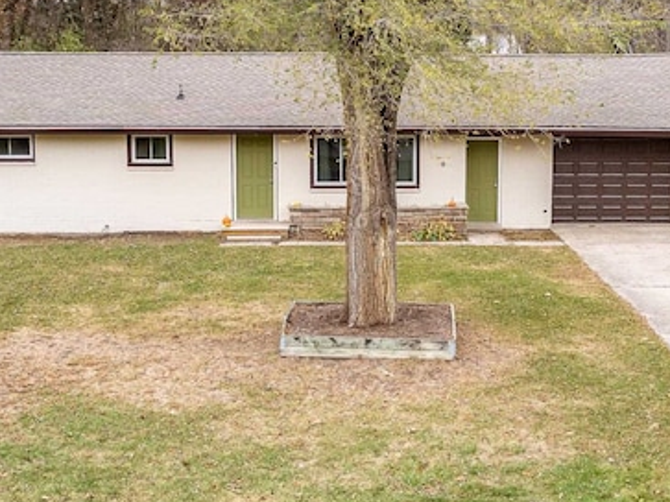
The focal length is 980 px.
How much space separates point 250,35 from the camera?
9446 mm

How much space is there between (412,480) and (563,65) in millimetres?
14515

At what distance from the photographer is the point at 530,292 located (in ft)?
43.2

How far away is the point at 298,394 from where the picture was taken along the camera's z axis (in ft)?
29.5

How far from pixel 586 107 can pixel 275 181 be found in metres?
6.12

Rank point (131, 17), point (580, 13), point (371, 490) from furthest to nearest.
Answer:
1. point (131, 17)
2. point (580, 13)
3. point (371, 490)

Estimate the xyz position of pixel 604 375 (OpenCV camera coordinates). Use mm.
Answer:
(2619, 1211, 9434)

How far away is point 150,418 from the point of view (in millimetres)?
8429

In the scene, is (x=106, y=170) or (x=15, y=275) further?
(x=106, y=170)

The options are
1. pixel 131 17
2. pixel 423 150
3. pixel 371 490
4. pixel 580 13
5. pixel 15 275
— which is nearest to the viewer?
pixel 371 490

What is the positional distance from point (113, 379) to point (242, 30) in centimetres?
355

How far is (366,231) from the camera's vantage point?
34.2 feet

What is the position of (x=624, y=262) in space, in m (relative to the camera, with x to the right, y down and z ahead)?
(4.59, 0.19, 15.31)

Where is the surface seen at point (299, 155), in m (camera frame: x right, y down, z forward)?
(-0.66, -1.80, 18.58)

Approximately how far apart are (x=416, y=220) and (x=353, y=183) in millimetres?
7652

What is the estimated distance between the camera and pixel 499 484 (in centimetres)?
694

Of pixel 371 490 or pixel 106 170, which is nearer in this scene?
pixel 371 490

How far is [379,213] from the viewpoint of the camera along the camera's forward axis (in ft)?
34.3

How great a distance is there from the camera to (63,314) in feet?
40.4

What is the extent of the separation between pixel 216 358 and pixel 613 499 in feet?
15.6

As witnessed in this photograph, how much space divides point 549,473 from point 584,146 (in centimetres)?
1249

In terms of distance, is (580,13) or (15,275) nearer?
(580,13)

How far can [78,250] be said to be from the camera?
1699cm
